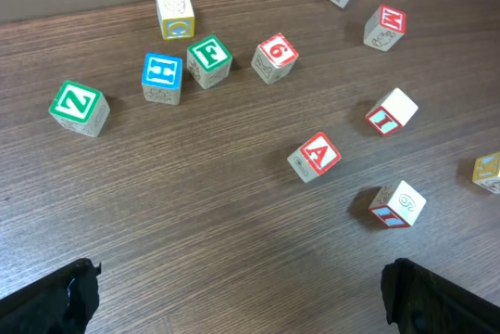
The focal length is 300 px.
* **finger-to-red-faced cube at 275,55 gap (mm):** 224
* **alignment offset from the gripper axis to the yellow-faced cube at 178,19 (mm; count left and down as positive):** [+61, -73]
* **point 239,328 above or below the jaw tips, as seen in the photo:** below
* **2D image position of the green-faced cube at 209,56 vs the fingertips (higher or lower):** higher
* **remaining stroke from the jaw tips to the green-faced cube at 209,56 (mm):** 203
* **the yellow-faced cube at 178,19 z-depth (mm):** 267
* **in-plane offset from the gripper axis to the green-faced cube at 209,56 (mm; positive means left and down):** [+31, -44]
